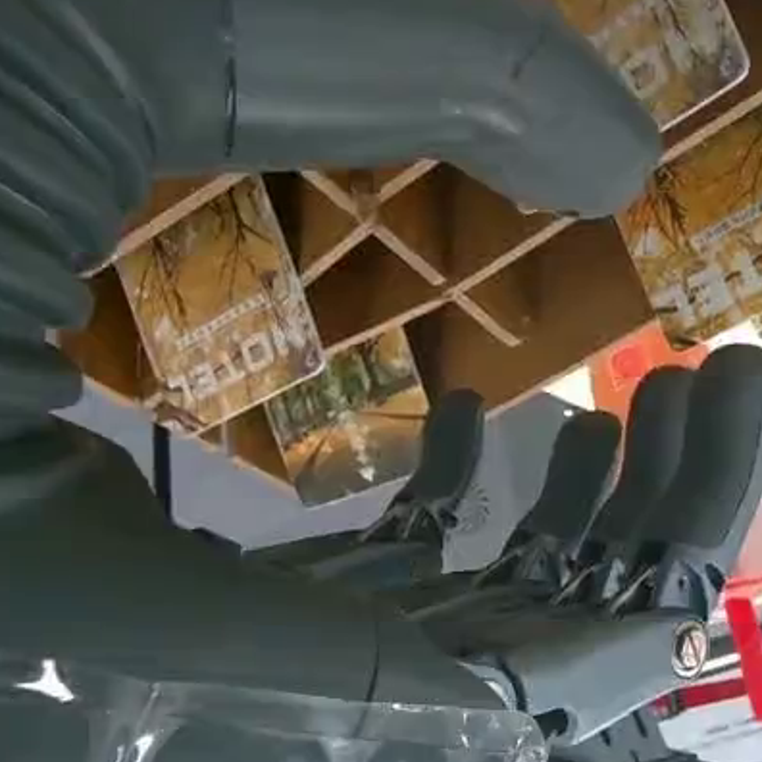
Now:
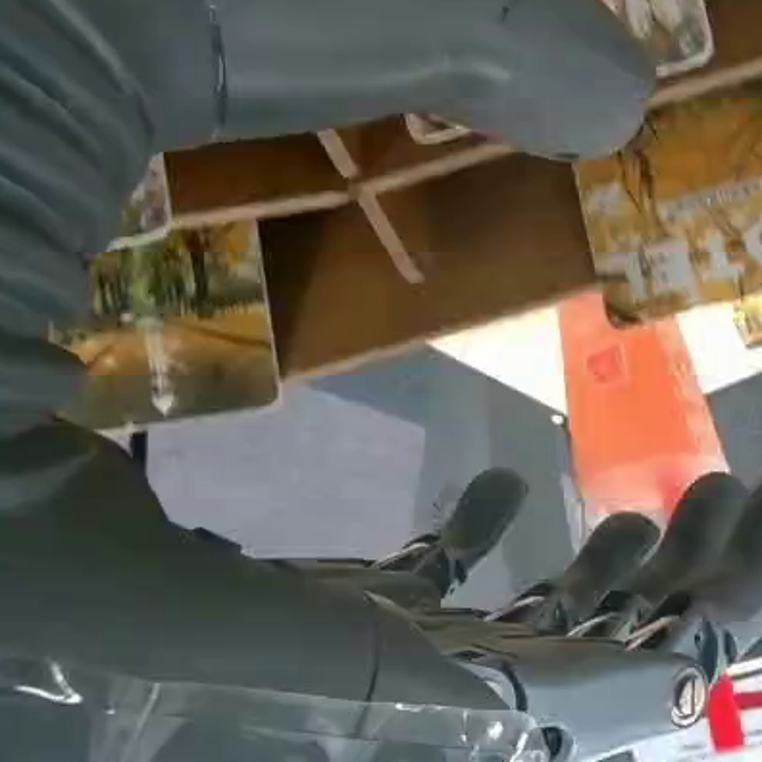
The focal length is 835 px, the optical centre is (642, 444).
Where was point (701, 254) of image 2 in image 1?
[734, 274]
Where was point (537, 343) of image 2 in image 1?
hidden
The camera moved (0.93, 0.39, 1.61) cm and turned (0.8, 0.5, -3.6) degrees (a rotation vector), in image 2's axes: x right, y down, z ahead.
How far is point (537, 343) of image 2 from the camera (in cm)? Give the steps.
In image 1: hidden, so can't triangulate
Depth by eye ≈ 48.3 cm
